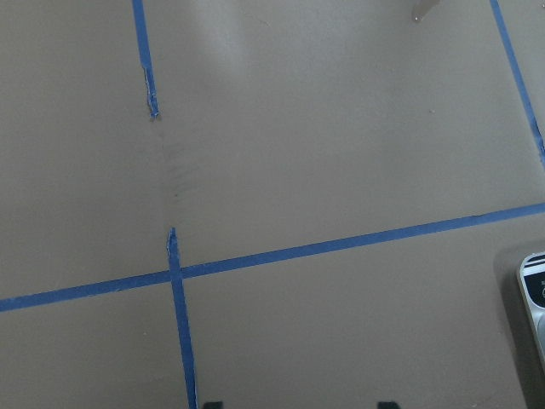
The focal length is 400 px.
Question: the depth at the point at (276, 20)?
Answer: 16.4 inches.

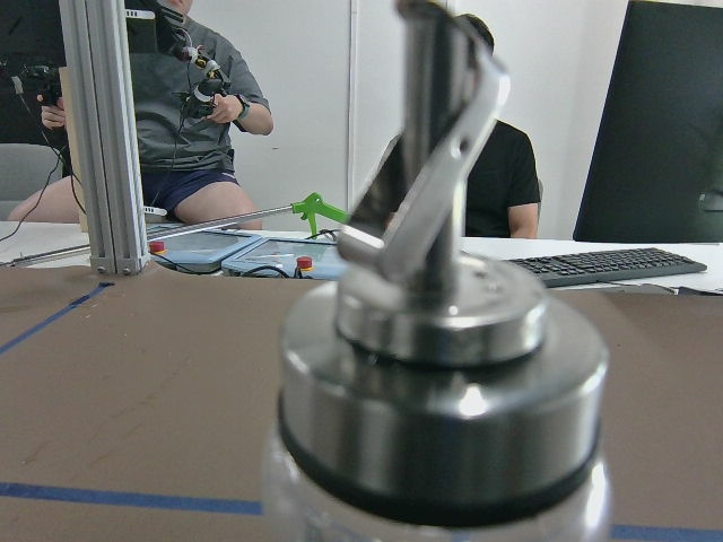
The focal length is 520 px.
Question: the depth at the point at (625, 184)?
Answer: 28.5 inches.

